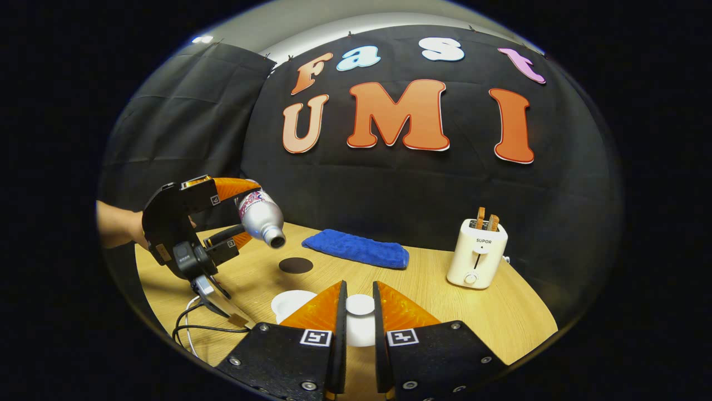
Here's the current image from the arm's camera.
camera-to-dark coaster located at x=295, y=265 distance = 45.2 cm
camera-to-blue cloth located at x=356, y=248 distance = 56.6 cm
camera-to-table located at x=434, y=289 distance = 34.6 cm
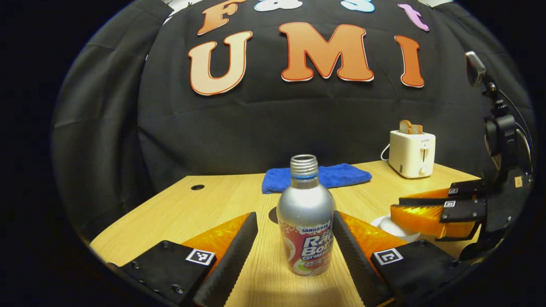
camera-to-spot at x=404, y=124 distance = 42.7 cm
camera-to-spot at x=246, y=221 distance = 13.3 cm
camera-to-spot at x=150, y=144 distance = 63.6 cm
